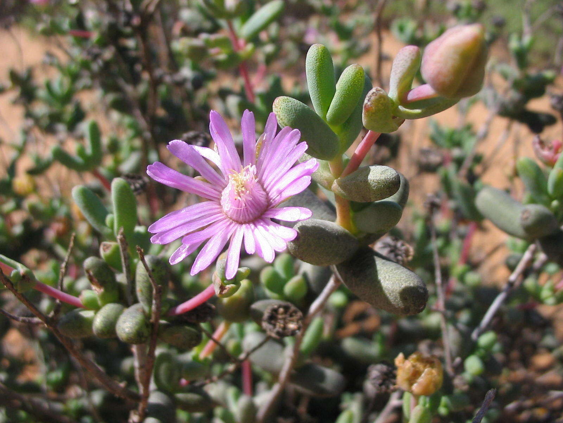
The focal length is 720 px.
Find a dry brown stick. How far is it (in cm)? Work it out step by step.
Location: (440, 296)
Edges: (431, 205), (450, 376)
Size in the image = √((450 − 431)² + (376 − 205)²) = 172 px
Actual size ≈ 4.2 cm
Distance = focal length × actual size ÷ size in the image = 720 × 4.2 ÷ 172 = 17.6 cm
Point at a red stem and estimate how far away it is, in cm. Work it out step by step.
Location: (242, 63)
Edges: (229, 21), (253, 103)
Size in the image = √((253 − 229)² + (103 − 21)²) = 85 px
Actual size ≈ 2.7 cm
Distance = focal length × actual size ÷ size in the image = 720 × 2.7 ÷ 85 = 22.9 cm
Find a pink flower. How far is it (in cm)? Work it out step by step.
Location: (235, 193)
Edges: (170, 257), (299, 135)
Size in the image = √((299 − 170)² + (257 − 135)²) = 178 px
Actual size ≈ 3.3 cm
Distance = focal length × actual size ÷ size in the image = 720 × 3.3 ÷ 178 = 13.3 cm
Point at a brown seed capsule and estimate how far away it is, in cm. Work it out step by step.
Location: (419, 373)
Edges: (394, 364), (442, 380)
Size in the image = √((442 − 394)² + (380 − 364)²) = 51 px
Actual size ≈ 1.1 cm
Distance = focal length × actual size ÷ size in the image = 720 × 1.1 ÷ 51 = 15.5 cm
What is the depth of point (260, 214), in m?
0.138
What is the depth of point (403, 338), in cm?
23.1
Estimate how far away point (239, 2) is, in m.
0.207
